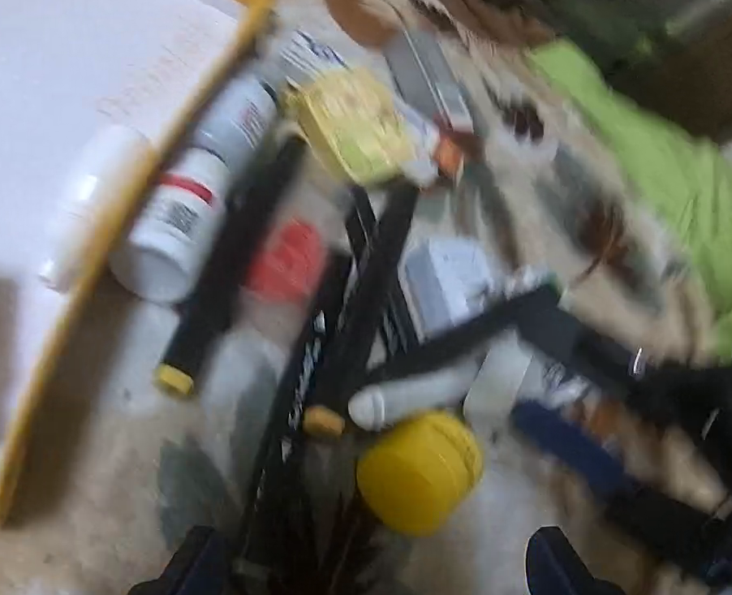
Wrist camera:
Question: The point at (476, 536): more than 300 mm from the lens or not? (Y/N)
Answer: N

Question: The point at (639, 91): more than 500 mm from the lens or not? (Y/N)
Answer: Y

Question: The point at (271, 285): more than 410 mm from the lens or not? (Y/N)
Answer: N

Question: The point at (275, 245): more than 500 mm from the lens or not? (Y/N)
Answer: N

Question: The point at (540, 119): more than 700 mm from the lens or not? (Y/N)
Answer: N

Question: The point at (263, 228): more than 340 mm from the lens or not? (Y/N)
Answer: N

